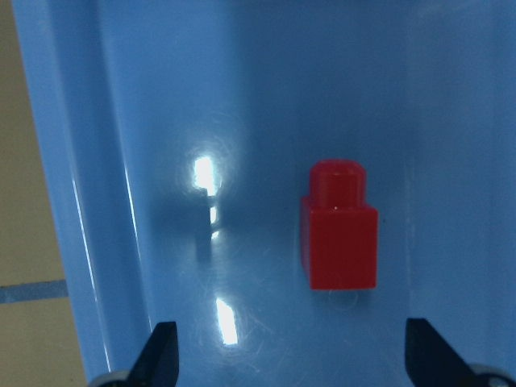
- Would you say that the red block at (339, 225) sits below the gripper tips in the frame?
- No.
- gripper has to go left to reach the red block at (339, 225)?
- No
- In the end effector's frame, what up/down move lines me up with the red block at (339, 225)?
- In gripper coordinates, the vertical correction needed to align with the red block at (339, 225) is 43 millimeters up.
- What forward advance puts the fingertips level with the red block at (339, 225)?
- Along where the gripper points, the separation between its tips and the red block at (339, 225) is 12 millimeters.
